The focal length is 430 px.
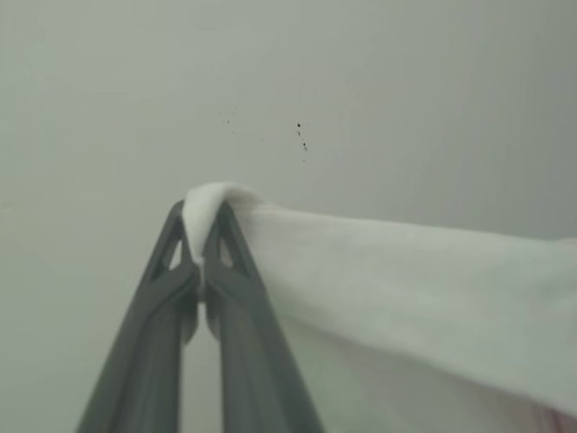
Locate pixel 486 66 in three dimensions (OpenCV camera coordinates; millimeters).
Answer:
(262, -201, 597)

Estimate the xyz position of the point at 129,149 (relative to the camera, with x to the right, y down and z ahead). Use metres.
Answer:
(-0.189, -0.079, 0.485)

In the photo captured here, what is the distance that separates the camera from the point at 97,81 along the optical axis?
1.512 feet

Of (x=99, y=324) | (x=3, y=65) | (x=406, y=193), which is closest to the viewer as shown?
(x=3, y=65)

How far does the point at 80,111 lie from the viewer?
46.2 cm

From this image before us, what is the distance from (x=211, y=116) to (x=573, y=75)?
0.506 m

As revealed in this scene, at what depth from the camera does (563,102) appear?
633 mm

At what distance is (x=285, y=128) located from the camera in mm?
534

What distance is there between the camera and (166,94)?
48.7 centimetres

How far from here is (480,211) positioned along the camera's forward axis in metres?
0.617

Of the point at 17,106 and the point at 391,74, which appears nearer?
the point at 17,106

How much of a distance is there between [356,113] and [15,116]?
0.414 m

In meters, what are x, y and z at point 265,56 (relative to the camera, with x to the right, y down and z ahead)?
(-0.027, -0.197, 0.513)

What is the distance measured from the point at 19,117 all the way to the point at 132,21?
172mm

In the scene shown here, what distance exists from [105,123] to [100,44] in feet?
0.303

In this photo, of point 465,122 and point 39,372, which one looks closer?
point 39,372

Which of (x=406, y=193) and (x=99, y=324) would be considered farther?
(x=406, y=193)

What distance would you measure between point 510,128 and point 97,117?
540 mm

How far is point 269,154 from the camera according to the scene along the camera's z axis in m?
0.533

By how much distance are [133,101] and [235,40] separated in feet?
0.473

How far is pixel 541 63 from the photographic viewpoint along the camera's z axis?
618mm

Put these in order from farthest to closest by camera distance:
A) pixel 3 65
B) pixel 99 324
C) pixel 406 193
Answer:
pixel 406 193, pixel 99 324, pixel 3 65

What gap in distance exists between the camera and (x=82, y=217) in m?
0.481
